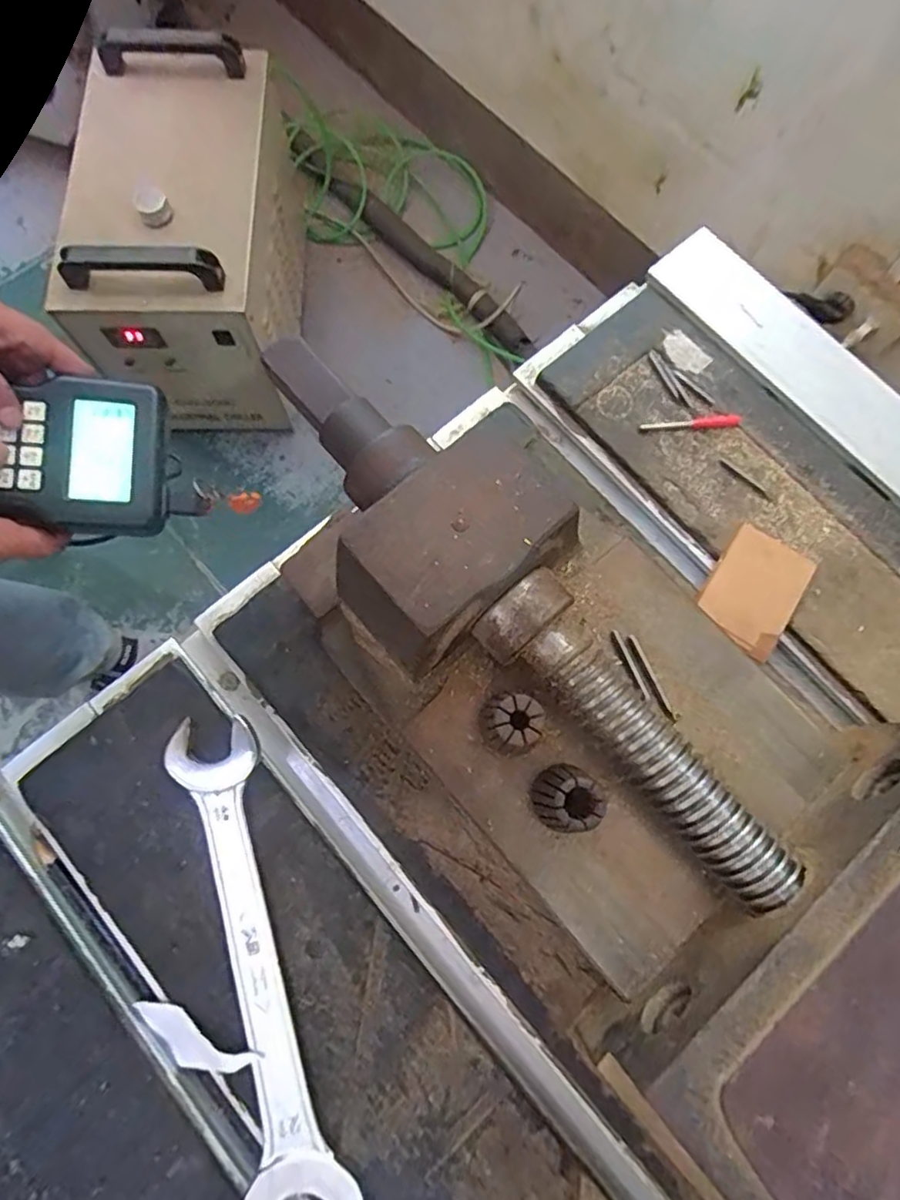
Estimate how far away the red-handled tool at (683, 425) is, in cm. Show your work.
Edge pixels: (638, 428), (741, 420)
Physical size across the line of sight: about 5.1 cm
Apparent size = sqrt((741 - 638)^2 + (428 - 420)^2) = 103 px
Focal length: about 620 px
Depth = focal length * physical size / apparent size = 620 * 5.1 / 103 = 30.7 cm
